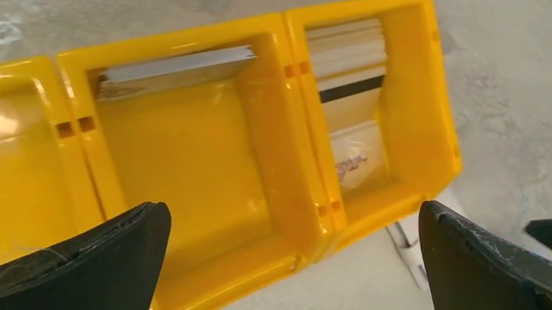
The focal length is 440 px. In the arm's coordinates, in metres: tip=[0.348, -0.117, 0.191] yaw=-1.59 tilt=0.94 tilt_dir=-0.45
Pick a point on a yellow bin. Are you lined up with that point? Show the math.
Yellow bin: at (199, 144)
Going straight down, the gripper lands at: (172, 172)
Error right in the image ≈ 0.018 m
Error up in the image ≈ 0.018 m
Image right, in the arm's axes = (cos(yaw), sin(yaw)) = (cos(-1.59), sin(-1.59)) = (-0.019, -1.000)
Image up, in the arm's axes = (-sin(yaw), cos(yaw)) = (1.000, -0.019)
Move = error right · image right + error up · image up = 0.018 · (-0.019, -1.000) + 0.018 · (1.000, -0.019) = (0.018, -0.018) m
New position = tip + move = (0.348, -0.117) + (0.018, -0.018) = (0.366, -0.135) m
Distance to move = √(0.018² + (-0.018)²) = 0.025 m
Lined up (within 0.02 m)? 0.025 ≥ 0.02, so no
